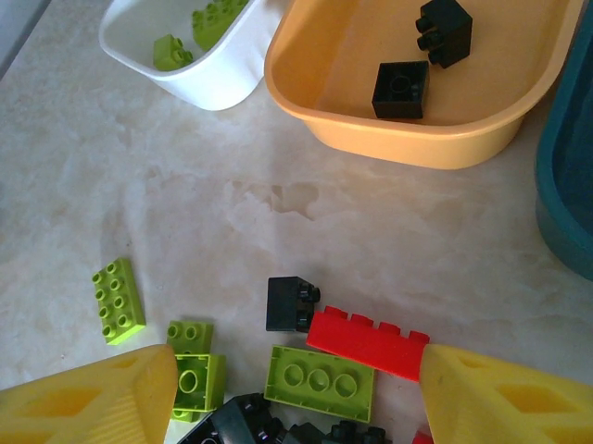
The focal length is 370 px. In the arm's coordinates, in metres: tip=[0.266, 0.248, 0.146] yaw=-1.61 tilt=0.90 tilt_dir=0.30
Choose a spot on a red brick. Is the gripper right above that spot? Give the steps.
Red brick: at (366, 343)
Spot straight below the gripper: (376, 367)
Gap right in the image ≈ -0.004 m
Gap up in the image ≈ 0.012 m
Image right, in the arm's axes = (cos(yaw), sin(yaw)) = (cos(-1.61), sin(-1.61)) = (-0.039, -0.999)
Image up, in the arm's axes = (-sin(yaw), cos(yaw)) = (0.999, -0.039)
Move = gap right × image right + gap up × image up = -0.004 × (-0.039, -0.999) + 0.012 × (0.999, -0.039) = (0.012, 0.004) m
Target = tip + move = (0.266, 0.248) + (0.012, 0.004) = (0.278, 0.252) m
Distance to move = √(0.012² + 0.004²) = 0.013 m
Lined up (within 0.02 m)? 0.013 < 0.02, so yes
